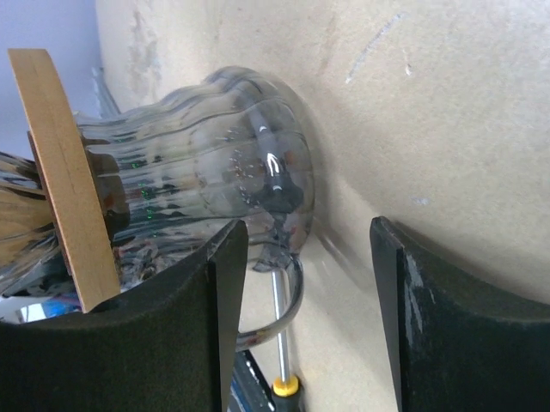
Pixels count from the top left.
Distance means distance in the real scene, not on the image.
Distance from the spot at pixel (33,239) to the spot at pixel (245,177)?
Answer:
0.088 m
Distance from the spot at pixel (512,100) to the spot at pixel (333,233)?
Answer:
0.101 m
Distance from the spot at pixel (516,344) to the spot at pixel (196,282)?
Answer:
0.081 m
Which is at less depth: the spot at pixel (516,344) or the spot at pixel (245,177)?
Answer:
the spot at pixel (516,344)
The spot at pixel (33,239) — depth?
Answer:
0.156 m
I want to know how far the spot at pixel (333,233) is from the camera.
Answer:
0.182 m
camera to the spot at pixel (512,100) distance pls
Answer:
0.098 m
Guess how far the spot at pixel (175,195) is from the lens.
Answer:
0.157 m
